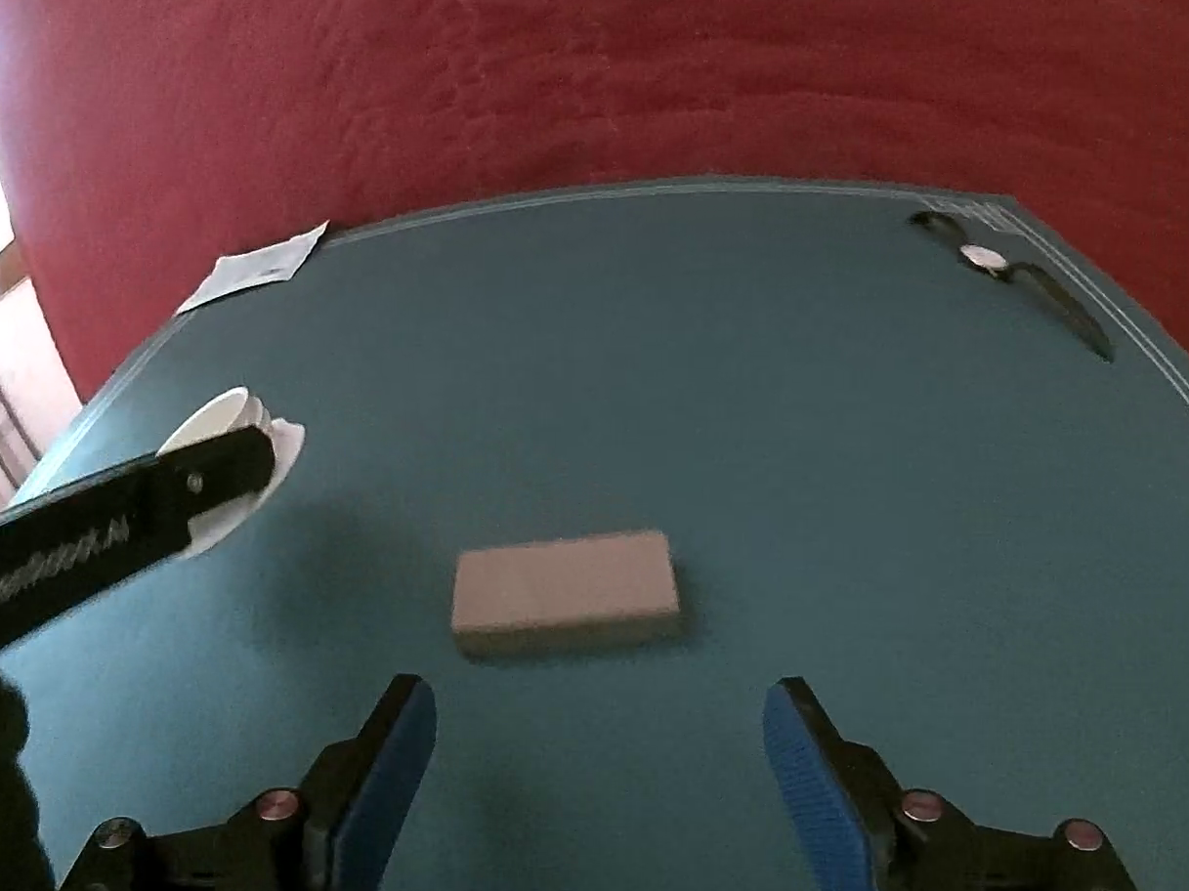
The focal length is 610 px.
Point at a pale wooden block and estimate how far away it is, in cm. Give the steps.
Pixel: (574, 593)
Endpoints: (453, 606), (675, 583)
Span in pixels = √((675 − 453)² + (606 − 583)²) = 223 px
True span ≈ 5.9 cm
Distance from the camera = focal length × true span ÷ span in pixels = 610 × 5.9 ÷ 223 = 16.1 cm
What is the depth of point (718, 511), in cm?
18.6
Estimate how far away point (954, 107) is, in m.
0.34
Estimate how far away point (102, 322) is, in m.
0.56
